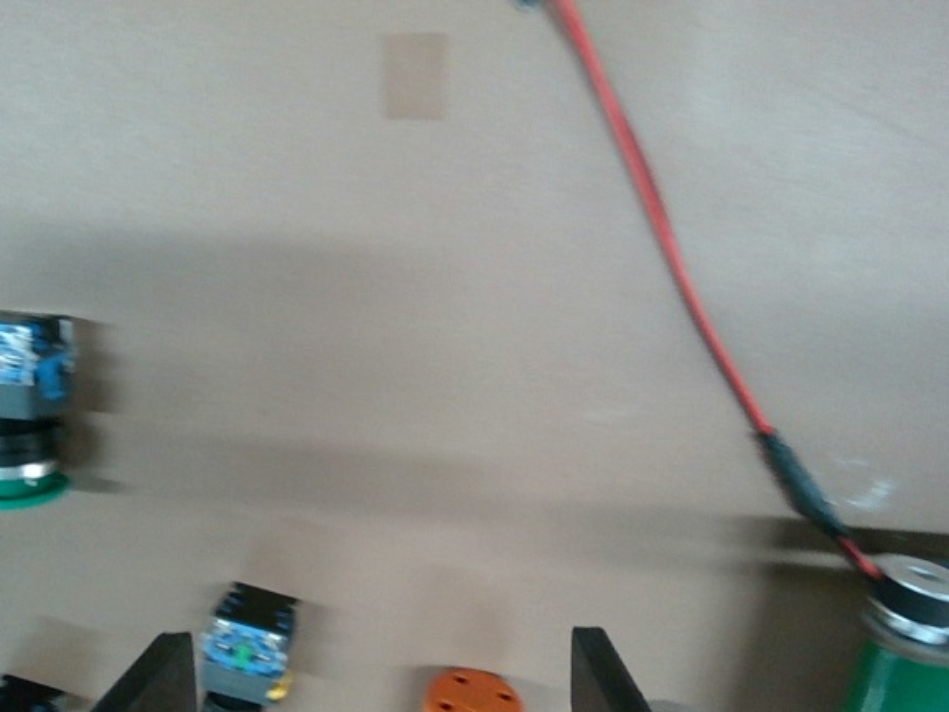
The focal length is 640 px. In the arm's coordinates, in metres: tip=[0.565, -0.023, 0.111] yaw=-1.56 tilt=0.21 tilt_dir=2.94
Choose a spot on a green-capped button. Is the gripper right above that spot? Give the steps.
Green-capped button: pixel (7, 414)
Going straight down, the gripper lands at: (414, 465)
Offset right in the image ≈ -0.160 m
Offset up in the image ≈ 0.033 m
Image right, in the arm's axes = (cos(yaw), sin(yaw)) = (cos(-1.56), sin(-1.56)) = (0.011, -1.000)
Image up, in the arm's axes = (-sin(yaw), cos(yaw)) = (1.000, 0.011)
Move = offset right × image right + offset up × image up = -0.160 × (0.011, -1.000) + 0.033 × (1.000, 0.011) = (0.031, 0.160) m
Target = tip + move = (0.565, -0.023) + (0.031, 0.160) = (0.596, 0.137) m
Length of the move = √(0.031² + 0.160²) = 0.163 m
Lined up (within 0.02 m)? 0.163 ≥ 0.02, so no
